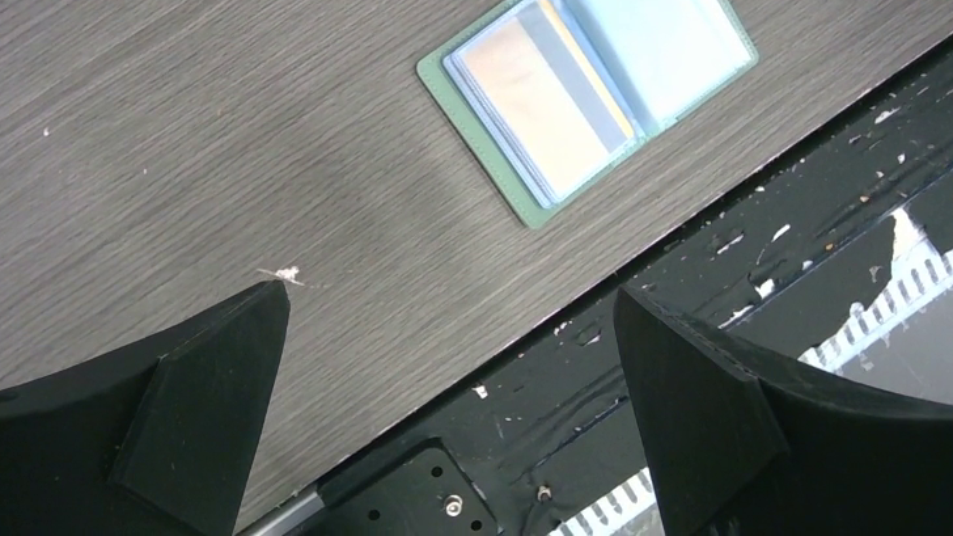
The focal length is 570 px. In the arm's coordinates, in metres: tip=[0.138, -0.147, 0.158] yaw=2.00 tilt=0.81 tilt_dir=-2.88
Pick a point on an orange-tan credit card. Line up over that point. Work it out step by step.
Orange-tan credit card: at (537, 88)
Spot straight below the gripper: (405, 236)
Error right in the picture ≈ 0.066 m
Error up in the picture ≈ 0.074 m
Picture right, in the arm's axes = (cos(yaw), sin(yaw)) = (cos(2.00), sin(2.00)) = (-0.416, 0.909)
Picture up, in the arm's axes = (-sin(yaw), cos(yaw)) = (-0.909, -0.416)
Move = error right × picture right + error up × picture up = 0.066 × (-0.416, 0.909) + 0.074 × (-0.909, -0.416) = (-0.095, 0.029) m
New position = tip + move = (0.138, -0.147) + (-0.095, 0.029) = (0.043, -0.118) m
Length of the move = √((-0.095)² + 0.029²) = 0.099 m
Lined up to begin with (within 0.02 m)? 0.099 ≥ 0.02, so no
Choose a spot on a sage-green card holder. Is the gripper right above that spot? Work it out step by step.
Sage-green card holder: at (587, 63)
Spot straight below the gripper: (405, 236)
Error right in the picture ≈ 0.091 m
Error up in the picture ≈ 0.087 m
Picture right, in the arm's axes = (cos(yaw), sin(yaw)) = (cos(2.00), sin(2.00)) = (-0.416, 0.909)
Picture up, in the arm's axes = (-sin(yaw), cos(yaw)) = (-0.909, -0.416)
Move = error right × picture right + error up × picture up = 0.091 × (-0.416, 0.909) + 0.087 × (-0.909, -0.416) = (-0.117, 0.047) m
New position = tip + move = (0.138, -0.147) + (-0.117, 0.047) = (0.021, -0.100) m
Length of the move = √((-0.117)² + 0.047²) = 0.126 m
Lined up (within 0.02 m)? 0.126 ≥ 0.02, so no
